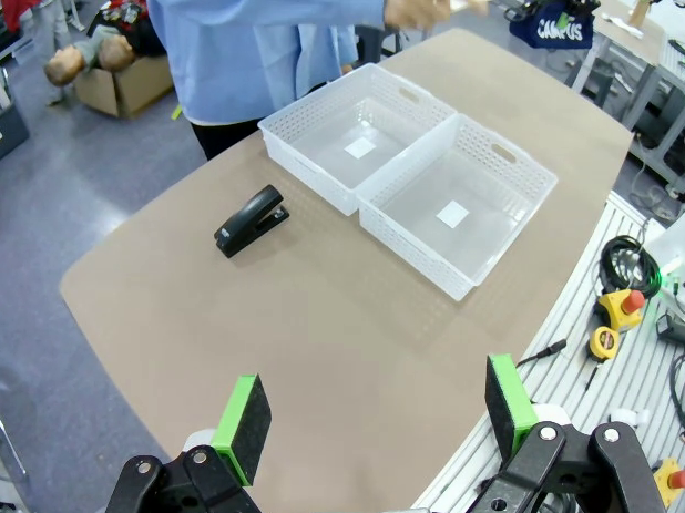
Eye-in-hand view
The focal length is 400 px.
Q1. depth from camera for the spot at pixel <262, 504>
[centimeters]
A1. That's 40.6cm.

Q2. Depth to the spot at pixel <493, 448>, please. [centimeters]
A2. Somewhere near 56.7cm.

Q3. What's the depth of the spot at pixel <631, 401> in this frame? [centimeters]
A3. It's about 61.2cm away.

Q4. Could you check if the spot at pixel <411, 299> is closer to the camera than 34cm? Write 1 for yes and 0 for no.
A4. 0

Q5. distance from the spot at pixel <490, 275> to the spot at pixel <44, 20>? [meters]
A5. Best guess: 2.821m.

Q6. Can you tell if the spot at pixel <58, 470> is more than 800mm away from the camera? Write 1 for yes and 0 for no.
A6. 1

